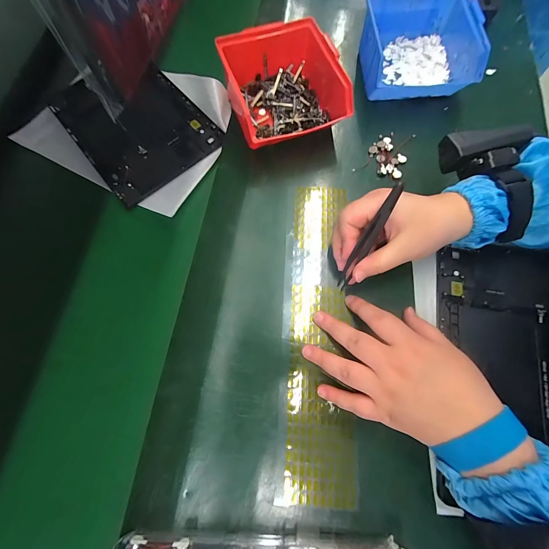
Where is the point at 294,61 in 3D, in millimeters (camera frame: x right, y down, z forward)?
(26, -272, 368)

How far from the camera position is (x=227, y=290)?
0.967 ft

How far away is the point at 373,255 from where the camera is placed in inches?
10.25

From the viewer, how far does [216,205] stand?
1.102 feet

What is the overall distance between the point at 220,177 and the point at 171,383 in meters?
0.235

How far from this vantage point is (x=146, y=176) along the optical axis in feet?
1.178

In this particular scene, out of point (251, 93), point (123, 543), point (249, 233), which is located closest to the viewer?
point (123, 543)

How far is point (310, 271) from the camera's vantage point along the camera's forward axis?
0.302 meters

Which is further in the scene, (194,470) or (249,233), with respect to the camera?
(249,233)

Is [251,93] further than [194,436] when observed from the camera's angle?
Yes

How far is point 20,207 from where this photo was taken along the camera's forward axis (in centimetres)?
43.1

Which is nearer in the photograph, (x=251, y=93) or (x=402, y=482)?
(x=402, y=482)

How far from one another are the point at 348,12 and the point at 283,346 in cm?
46.9

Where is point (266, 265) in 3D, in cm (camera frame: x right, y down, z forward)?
(-0.8, -0.9, 30.5)

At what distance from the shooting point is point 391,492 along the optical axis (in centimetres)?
24.1

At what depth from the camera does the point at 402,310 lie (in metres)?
0.280

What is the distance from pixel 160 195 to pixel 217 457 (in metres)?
0.287

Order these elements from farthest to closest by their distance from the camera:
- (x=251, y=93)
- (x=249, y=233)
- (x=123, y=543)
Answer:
(x=251, y=93)
(x=249, y=233)
(x=123, y=543)

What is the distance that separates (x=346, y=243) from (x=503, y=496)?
0.204m

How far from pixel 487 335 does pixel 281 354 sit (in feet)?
0.642

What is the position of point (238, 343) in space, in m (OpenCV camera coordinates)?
(-0.036, 0.068, 0.283)

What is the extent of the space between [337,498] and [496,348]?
0.196 m

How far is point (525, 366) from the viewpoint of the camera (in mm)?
264
